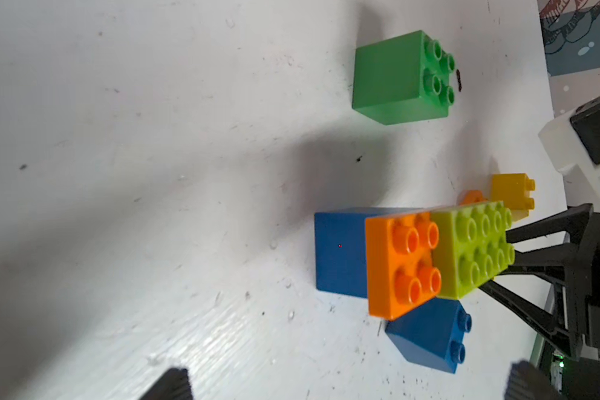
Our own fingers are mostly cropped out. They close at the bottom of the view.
For the jaws to reach the green brick @ 404,69, they need to travel 3 centimeters right, 3 centimeters up and 12 centimeters forward.
Projected onto the approach axis, the distance from the fingertips to the blue brick @ 425,333 comes to 9 centimeters.
Measured left/right from the fingertips, the blue brick @ 425,333 sits 4 centimeters right.
The TCP must translate sideways to align with the orange brick @ 404,281, by 2 centimeters right.
Moving straight along its axis, the tool tip reaches the level of the orange brick @ 404,281 after 4 centimeters.
